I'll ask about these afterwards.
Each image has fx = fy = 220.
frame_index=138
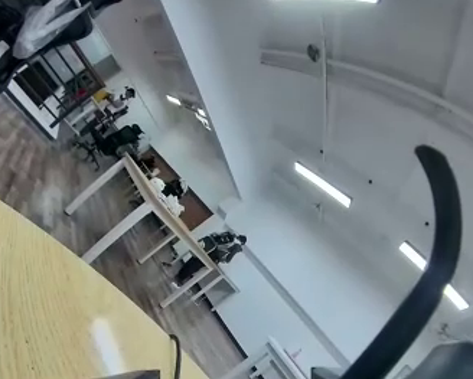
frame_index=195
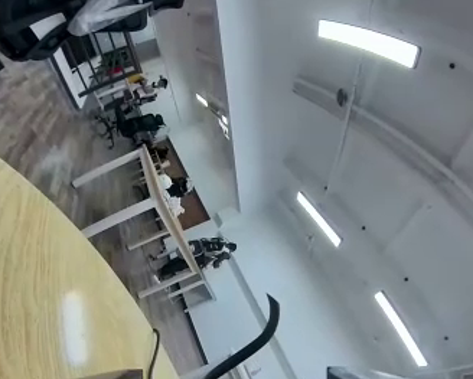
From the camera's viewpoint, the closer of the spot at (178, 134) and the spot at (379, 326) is the spot at (379, 326).
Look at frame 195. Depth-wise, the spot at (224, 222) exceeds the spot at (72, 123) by two hundred fifty-six centimetres.
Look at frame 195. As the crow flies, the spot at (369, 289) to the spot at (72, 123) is six hundred eighteen centimetres.
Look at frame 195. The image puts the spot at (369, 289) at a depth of three hundred eighty-two centimetres.
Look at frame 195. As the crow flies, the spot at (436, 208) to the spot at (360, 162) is one hundred thirty-seven centimetres.
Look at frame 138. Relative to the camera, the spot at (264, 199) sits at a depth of five hundred eighty-five centimetres.
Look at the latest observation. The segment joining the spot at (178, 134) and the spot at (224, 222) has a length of two hundred seventy-five centimetres.
